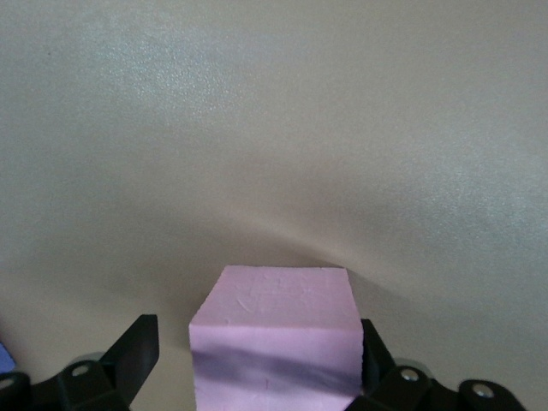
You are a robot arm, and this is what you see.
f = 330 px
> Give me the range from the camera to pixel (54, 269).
About 18.8 centimeters
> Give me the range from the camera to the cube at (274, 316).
About 12.5 centimeters
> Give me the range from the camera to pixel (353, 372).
About 11.9 centimeters
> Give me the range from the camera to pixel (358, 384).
About 12.0 centimeters
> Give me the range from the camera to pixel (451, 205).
About 16.3 centimeters
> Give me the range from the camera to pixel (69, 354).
About 19.9 centimeters
